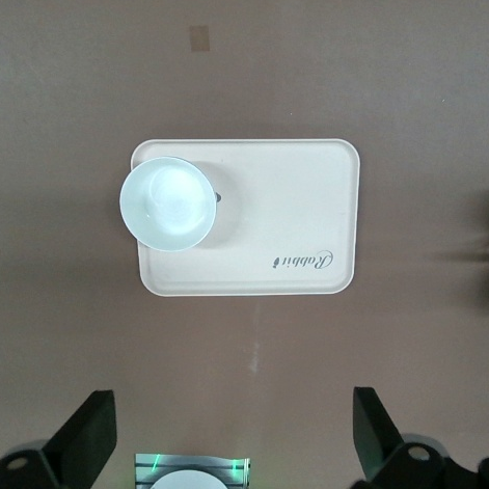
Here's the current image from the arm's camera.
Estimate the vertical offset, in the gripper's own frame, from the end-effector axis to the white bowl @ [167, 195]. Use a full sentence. For the arm to point straight at the white bowl @ [167, 195], its up/down shift in the gripper's frame is 94 millimetres up.
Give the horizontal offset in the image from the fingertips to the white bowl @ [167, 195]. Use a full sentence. The horizontal offset in the image from the tool tip to the white bowl @ [167, 195] is 116 millimetres to the left.
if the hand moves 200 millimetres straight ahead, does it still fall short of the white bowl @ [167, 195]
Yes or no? Yes
